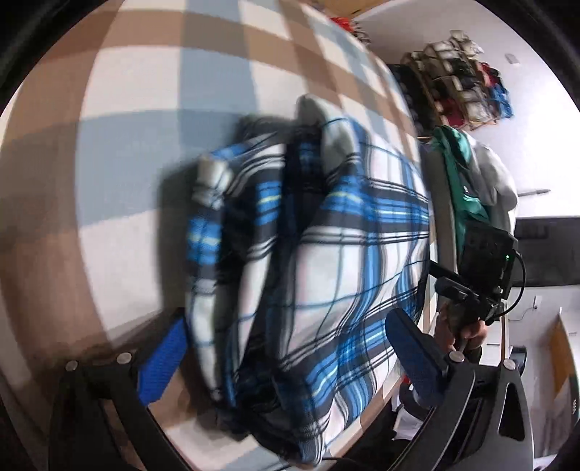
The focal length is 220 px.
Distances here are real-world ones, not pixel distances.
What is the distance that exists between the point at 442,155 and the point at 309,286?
0.530 m

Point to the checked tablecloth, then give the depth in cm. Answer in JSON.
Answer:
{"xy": [145, 145], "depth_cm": 7.6}

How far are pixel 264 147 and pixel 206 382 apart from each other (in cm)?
10.8

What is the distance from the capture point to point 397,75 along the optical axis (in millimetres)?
1044

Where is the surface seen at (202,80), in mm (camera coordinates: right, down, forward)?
(-48, -94, 92)

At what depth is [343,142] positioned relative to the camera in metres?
0.093

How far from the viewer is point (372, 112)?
0.771 ft

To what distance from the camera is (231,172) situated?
84 millimetres

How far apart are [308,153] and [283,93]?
0.078 meters

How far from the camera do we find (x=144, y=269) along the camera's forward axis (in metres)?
0.076

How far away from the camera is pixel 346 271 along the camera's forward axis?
0.293ft

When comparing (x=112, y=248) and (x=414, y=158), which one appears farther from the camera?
(x=414, y=158)

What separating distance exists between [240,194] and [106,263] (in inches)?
2.43

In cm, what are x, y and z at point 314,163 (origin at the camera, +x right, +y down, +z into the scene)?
(1.1, -3.8, 9.5)

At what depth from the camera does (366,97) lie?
0.230 metres

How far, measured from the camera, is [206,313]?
0.270 feet

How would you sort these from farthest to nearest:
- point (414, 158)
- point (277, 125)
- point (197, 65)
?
point (414, 158) > point (277, 125) > point (197, 65)

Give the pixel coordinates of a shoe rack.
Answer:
(460, 82)

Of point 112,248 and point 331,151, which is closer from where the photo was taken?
point 112,248
